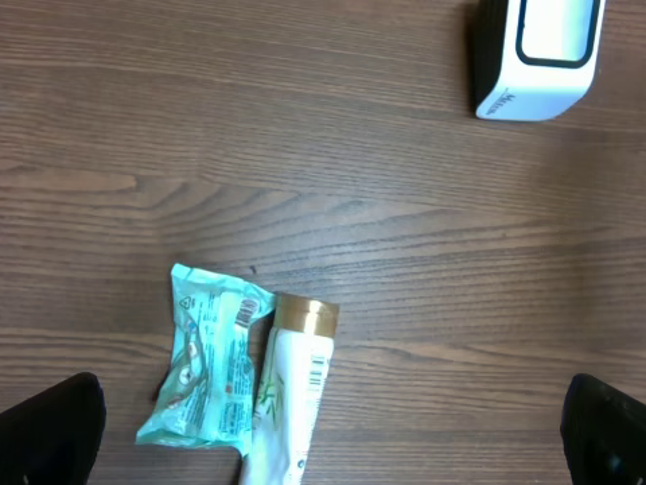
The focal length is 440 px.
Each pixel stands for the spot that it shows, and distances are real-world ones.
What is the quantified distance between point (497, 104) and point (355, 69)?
13.0cm

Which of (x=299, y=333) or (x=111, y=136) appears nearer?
(x=299, y=333)

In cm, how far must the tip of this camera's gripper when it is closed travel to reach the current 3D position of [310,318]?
22.1

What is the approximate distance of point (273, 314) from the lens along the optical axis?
1.152 ft

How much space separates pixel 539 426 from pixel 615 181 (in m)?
0.253

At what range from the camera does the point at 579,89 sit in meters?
0.367

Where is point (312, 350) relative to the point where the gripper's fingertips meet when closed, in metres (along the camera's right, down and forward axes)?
(-0.007, 0.043, 0.215)

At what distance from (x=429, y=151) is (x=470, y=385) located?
211 millimetres

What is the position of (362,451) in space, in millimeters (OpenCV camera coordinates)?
(32, 171, 355)

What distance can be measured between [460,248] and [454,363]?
0.101 metres

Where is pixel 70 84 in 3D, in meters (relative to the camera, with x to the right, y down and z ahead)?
(-0.200, -0.125, 0.345)

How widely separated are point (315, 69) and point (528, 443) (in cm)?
38.2

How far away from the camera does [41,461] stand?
0.074m

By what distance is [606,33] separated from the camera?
45.3 cm

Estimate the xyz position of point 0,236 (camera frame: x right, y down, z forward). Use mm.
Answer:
(-239, -4, 323)

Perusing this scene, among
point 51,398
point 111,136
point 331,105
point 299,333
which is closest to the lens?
point 51,398

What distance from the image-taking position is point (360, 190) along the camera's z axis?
38.1cm

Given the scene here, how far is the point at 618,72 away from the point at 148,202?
0.482m

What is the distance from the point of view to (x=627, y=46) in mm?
456

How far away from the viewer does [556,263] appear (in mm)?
410

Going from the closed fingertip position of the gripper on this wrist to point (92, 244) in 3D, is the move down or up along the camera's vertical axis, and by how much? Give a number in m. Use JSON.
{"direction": "up", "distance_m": 0.032}

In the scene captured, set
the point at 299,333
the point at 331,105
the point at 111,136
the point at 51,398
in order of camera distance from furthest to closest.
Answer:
1. the point at 331,105
2. the point at 111,136
3. the point at 299,333
4. the point at 51,398

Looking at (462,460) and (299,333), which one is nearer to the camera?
(299,333)

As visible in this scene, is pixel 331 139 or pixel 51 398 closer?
pixel 51 398

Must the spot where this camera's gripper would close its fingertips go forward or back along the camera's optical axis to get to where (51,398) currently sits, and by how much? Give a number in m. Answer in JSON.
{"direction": "back", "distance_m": 0.017}

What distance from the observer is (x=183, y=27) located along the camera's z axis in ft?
1.208

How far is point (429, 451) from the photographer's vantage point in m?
0.365
